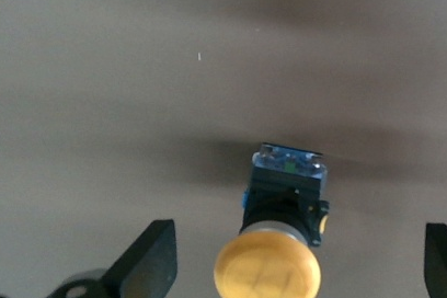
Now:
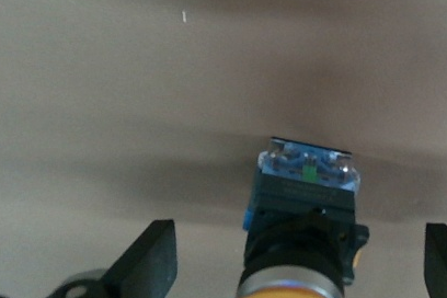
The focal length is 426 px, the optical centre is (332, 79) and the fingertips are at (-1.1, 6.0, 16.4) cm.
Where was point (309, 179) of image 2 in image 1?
[289, 170]
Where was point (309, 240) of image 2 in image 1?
[287, 209]
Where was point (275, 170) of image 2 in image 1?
[264, 165]
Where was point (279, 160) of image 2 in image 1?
[268, 158]
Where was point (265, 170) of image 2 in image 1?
[257, 164]
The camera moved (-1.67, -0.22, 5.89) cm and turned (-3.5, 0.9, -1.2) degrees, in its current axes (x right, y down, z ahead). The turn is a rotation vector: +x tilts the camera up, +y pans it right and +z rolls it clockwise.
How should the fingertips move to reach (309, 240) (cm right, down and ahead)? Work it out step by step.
Match in image 1: (287, 209)
Lens distortion: small
Without the rotation = (287, 209) rotated by (3.5, -0.9, 1.2) degrees = (279, 180)
Disparity in y = 180 − 240 = -60 px
Pixels from centre = 180 − 79 = 101 px
Depth = (focal length × move down − pixels from centre × move ahead) ÷ disparity = (426 × (-0.22) − 101 × 5.89) ÷ (-60) = (-93.72 − 594.89) ÷ (-60) = -688.61 ÷ (-60) = 11.5 cm
Right of the camera = (x − centre x) × depth ÷ focal length = (309 − 332) × 11.5 ÷ 426 = -0.6 cm
Down from the camera = (y − centre y) × depth ÷ focal length = (240 − 79) × 11.5 ÷ 426 = 4.3 cm
Offset = (right, down, depth) − fingertips = (-0.6, 4.3, 11.5) − (-1.1, 6.0, 16.4) = (0.5, -1.7, -4.9) cm
Between the fingers? no
